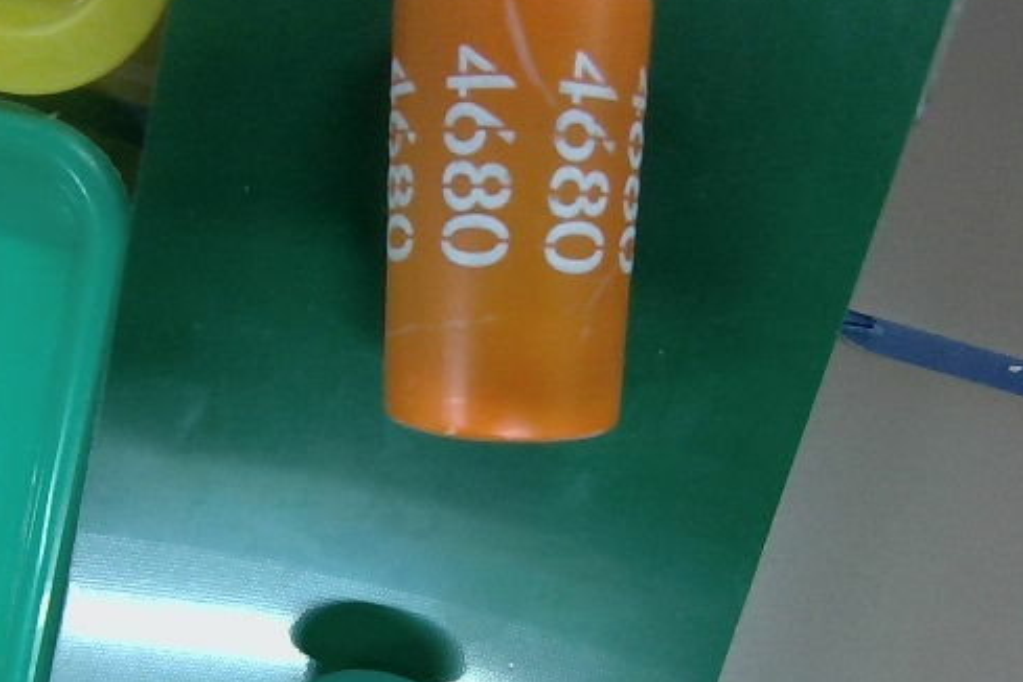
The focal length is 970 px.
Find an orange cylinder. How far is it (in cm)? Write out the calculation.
Position in the image: (521, 47)
Edges: (387, 188), (636, 200)
Apparent size = √((636 - 387)² + (200 - 188)²) = 249 px
True size ≈ 4.2 cm
Distance = focal length × true size / apparent size = 970 × 4.2 / 249 = 16.4 cm
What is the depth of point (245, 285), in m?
0.199
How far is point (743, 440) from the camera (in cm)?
20.9
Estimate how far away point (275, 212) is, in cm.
19.5
